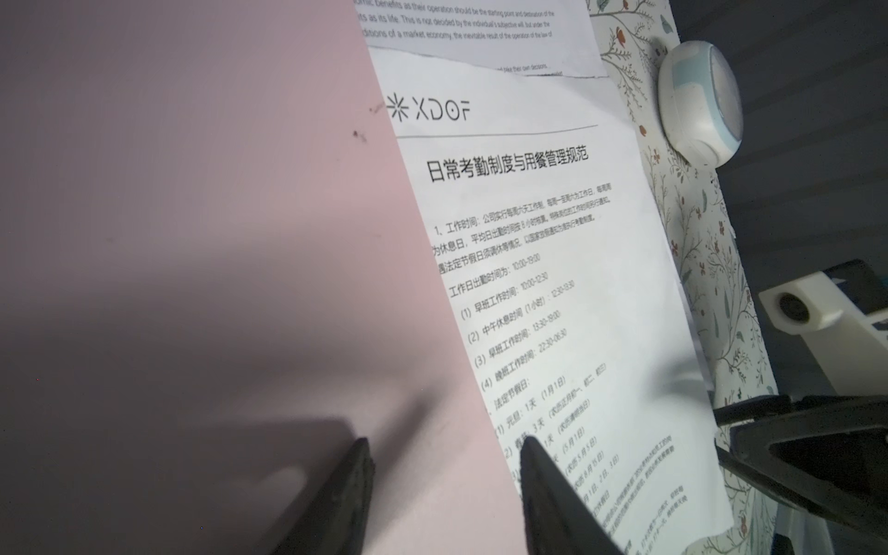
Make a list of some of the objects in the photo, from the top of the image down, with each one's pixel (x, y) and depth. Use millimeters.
- white printed paper: [524, 37]; 177 mm
- white round plastic device: [700, 105]; 257 mm
- white printed paper: [536, 205]; 164 mm
- pink folder: [219, 276]; 80 mm

